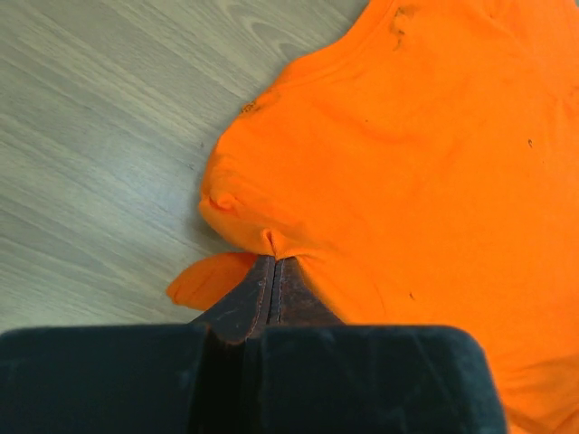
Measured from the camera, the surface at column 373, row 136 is 11.6 in away.
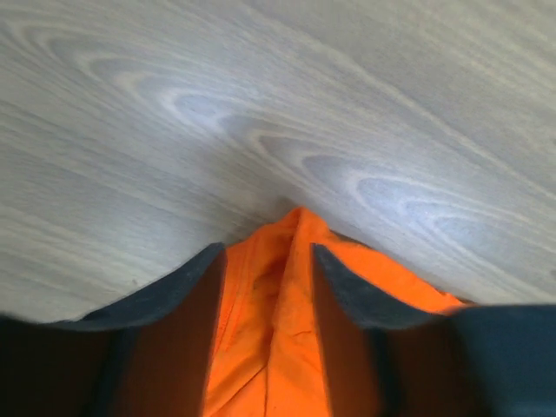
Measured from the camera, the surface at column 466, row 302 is 8.8 in away.
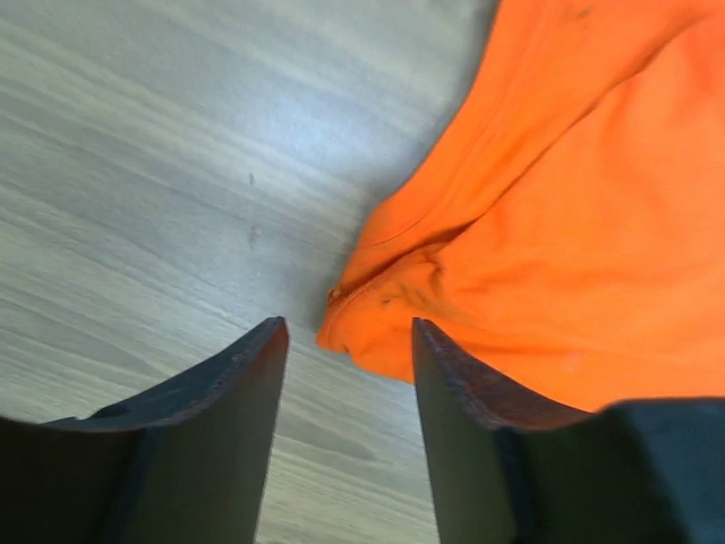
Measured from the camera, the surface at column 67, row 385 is 8.5 in away.
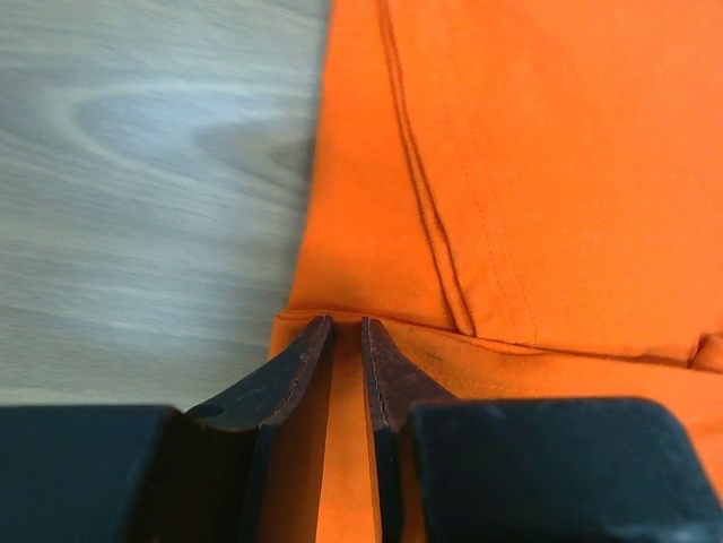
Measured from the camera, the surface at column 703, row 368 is 7.1 in away.
